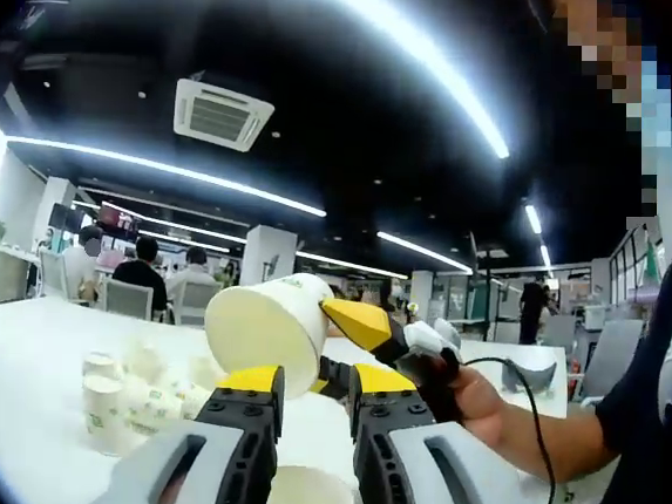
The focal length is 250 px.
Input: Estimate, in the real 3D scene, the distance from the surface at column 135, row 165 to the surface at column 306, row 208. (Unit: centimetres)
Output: 322.1 centimetres
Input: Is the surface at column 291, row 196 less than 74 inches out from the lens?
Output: no
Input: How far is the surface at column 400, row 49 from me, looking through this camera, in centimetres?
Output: 131.3 centimetres
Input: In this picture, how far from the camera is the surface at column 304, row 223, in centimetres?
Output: 501.9 centimetres
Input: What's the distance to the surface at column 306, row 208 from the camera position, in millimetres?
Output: 4235 millimetres
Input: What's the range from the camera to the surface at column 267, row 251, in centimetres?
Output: 467.7 centimetres
